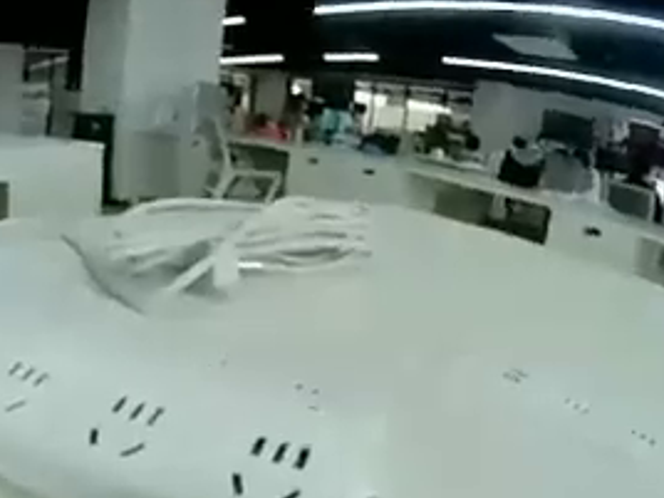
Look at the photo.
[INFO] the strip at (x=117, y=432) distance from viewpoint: 137 millimetres.
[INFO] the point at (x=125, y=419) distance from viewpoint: 141 millimetres.
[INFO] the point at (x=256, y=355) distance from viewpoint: 264 millimetres.
